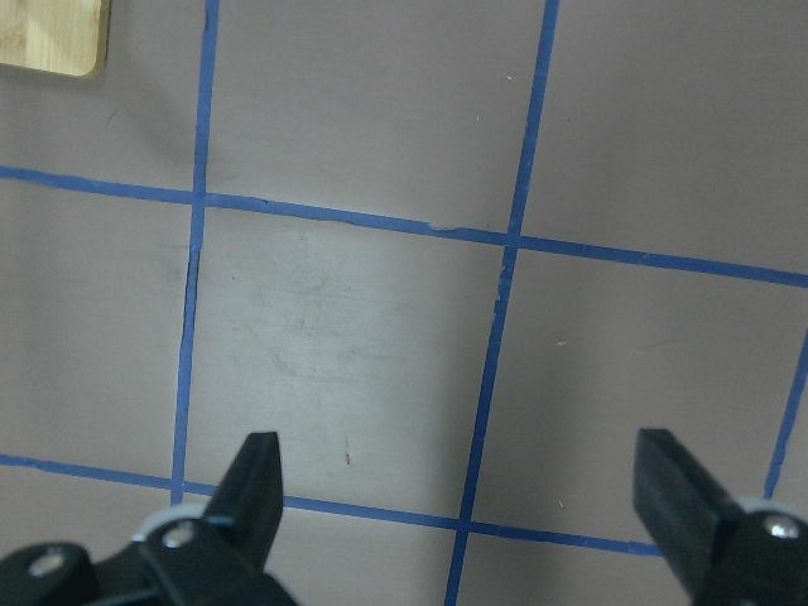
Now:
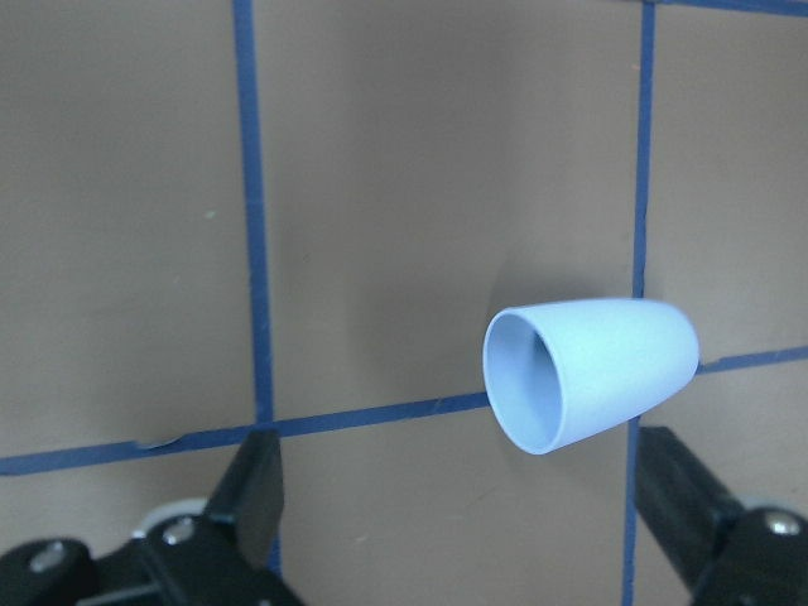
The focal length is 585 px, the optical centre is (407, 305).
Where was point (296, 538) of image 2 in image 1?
[513, 325]
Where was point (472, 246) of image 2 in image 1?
[704, 136]
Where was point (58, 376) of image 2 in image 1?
[393, 168]
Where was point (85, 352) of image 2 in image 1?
[412, 155]
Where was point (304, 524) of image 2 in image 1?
[522, 317]
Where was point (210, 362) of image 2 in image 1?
[486, 181]
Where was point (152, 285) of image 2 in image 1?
[462, 119]
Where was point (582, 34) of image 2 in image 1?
out of view
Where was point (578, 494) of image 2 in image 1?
[746, 366]
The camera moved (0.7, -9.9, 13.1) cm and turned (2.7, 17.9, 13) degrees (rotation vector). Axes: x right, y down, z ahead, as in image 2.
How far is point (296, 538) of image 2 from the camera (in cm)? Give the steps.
In image 1: (513, 325)
Lens distortion: small
Without the rotation = (513, 325) rotated by (-2.7, -17.9, -13) degrees = (335, 349)
Parallax in y = 349 − 538 = -189 px
Pixels from centre = 349 − 305 = 44 px
Depth = (focal length × move down − pixels from centre × move ahead) / parallax = (585 × (-9.9) − 44 × 13.1) / (-189) = (-5791.5 − 576.4) / (-189) = -6367.9 / (-189) = 33.7 cm
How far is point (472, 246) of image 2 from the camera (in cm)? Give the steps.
In image 1: (704, 136)
Lens distortion: small
Without the rotation = (704, 136) rotated by (-2.7, -17.9, -13) degrees = (462, 142)
Parallax in y = 142 − 246 = -104 px
Pixels from centre = 142 − 305 = -163 px
Depth = (focal length × move down − pixels from centre × move ahead) / parallax = (585 × (-9.9) − (-163) × 13.1) / (-104) = (-5791.5 − (-2135.3)) / (-104) = -3656.2 / (-104) = 35.2 cm
